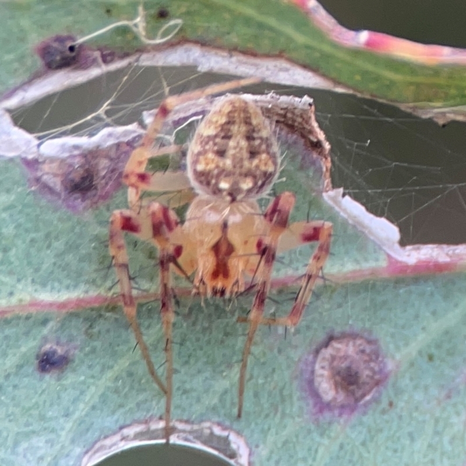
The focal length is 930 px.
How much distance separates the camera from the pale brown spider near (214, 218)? 1.3 in
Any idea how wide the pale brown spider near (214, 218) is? 0.3 in
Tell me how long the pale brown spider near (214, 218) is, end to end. 0.5 in
